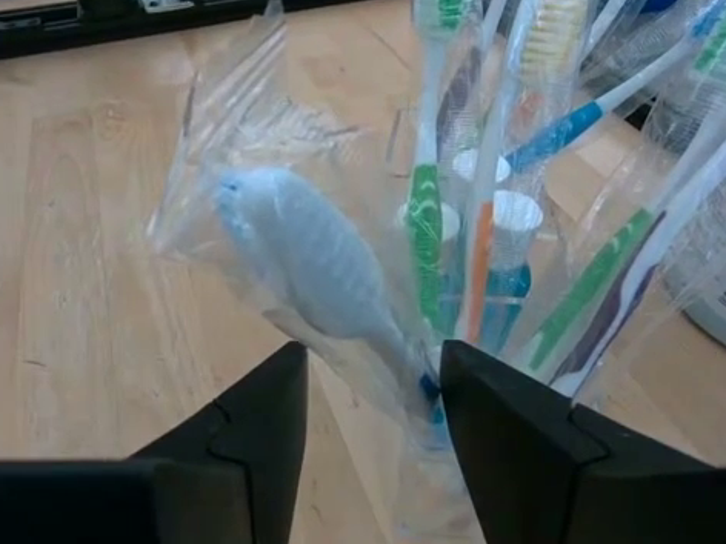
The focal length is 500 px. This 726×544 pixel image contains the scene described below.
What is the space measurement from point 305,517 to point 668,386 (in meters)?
0.180

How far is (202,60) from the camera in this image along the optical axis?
45.8cm

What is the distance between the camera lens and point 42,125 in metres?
0.380

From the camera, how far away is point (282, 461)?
75 millimetres

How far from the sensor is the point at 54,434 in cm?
21.2

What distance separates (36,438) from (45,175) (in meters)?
0.207

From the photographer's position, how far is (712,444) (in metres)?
0.227

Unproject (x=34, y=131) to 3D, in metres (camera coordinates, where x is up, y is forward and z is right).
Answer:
(0.112, 0.373, -0.260)

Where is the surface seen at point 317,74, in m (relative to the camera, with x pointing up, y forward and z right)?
(0.177, 0.444, -0.042)

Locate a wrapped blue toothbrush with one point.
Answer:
(299, 258)

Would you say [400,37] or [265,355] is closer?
[265,355]

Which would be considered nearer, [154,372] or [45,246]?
[154,372]

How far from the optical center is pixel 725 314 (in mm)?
249

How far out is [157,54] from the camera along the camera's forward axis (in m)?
0.467

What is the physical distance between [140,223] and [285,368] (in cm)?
25.9

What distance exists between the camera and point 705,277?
0.255 metres

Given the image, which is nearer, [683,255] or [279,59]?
[683,255]
